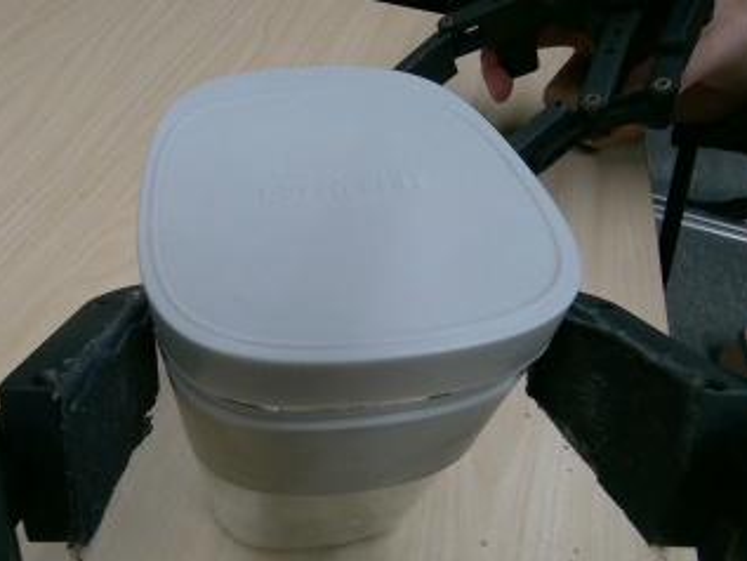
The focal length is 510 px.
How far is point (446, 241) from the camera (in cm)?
7.3
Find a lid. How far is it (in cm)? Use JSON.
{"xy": [359, 262], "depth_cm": 7.0}
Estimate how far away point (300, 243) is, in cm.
7.2
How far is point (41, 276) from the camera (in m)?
0.225
